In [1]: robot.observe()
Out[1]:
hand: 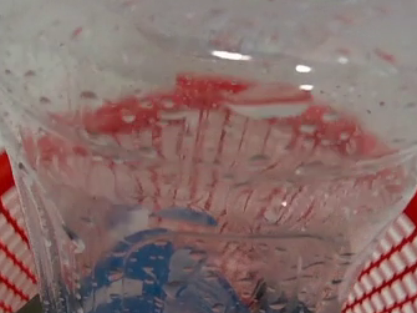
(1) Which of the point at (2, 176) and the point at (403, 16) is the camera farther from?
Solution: the point at (403, 16)
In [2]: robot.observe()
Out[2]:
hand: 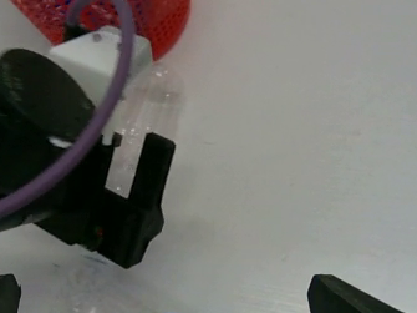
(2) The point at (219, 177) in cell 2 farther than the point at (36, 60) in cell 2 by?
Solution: roughly 26.9cm
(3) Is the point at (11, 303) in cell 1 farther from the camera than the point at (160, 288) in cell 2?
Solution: no
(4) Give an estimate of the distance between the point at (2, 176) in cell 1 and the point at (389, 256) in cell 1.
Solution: roughly 18.5cm
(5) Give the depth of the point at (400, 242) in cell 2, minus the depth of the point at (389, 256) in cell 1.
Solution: 21.2cm
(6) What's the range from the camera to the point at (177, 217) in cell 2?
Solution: roughly 49.7cm
